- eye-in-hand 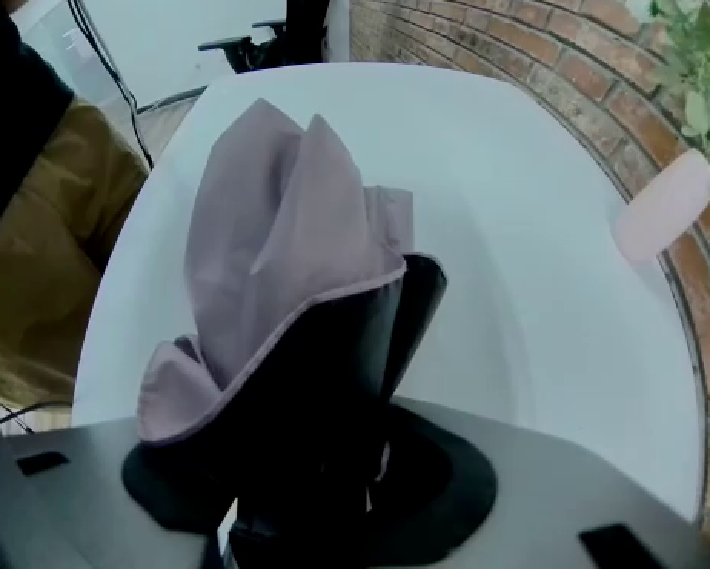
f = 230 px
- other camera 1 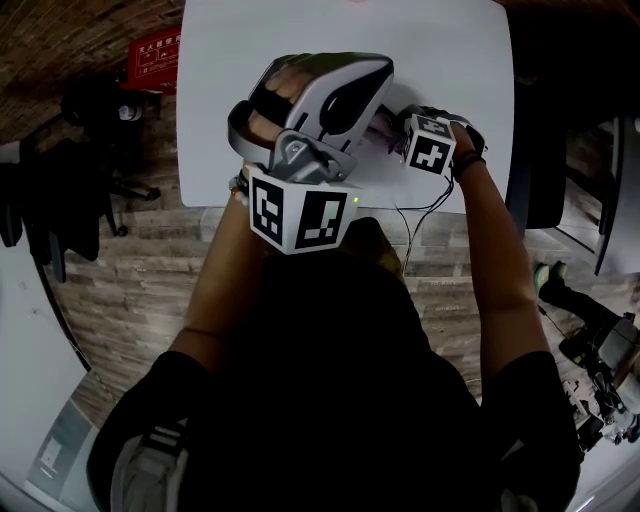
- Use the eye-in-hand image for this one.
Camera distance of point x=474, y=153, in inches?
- 8.4 inches
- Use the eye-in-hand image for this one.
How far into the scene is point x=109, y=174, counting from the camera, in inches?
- 6.9 inches
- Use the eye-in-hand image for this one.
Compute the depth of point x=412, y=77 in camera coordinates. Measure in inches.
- 11.9 inches
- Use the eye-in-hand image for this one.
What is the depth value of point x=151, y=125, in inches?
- 54.3 inches
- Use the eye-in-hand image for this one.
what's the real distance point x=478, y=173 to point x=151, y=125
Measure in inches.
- 107.0 inches
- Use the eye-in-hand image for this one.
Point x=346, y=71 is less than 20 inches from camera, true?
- Yes
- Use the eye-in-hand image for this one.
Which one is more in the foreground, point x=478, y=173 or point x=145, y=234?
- Point x=145, y=234
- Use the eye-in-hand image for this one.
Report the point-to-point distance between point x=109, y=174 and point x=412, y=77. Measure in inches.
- 18.6 inches
